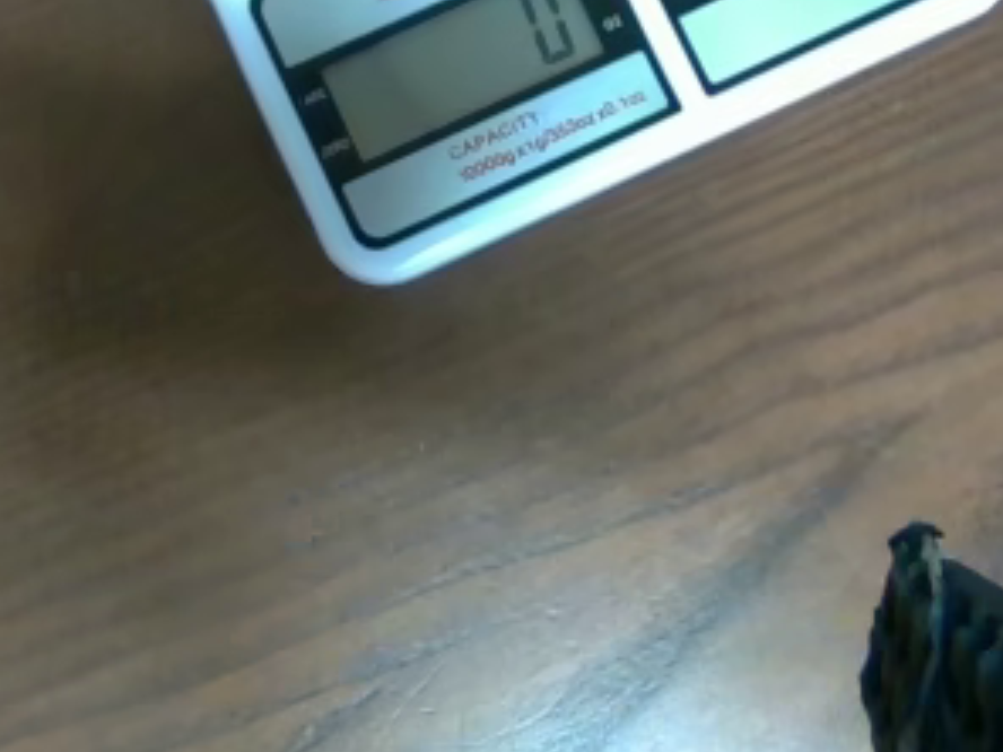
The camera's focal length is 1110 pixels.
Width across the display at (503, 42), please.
2.0 centimetres
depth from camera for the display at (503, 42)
21.2 centimetres
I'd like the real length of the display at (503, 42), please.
5.1 centimetres
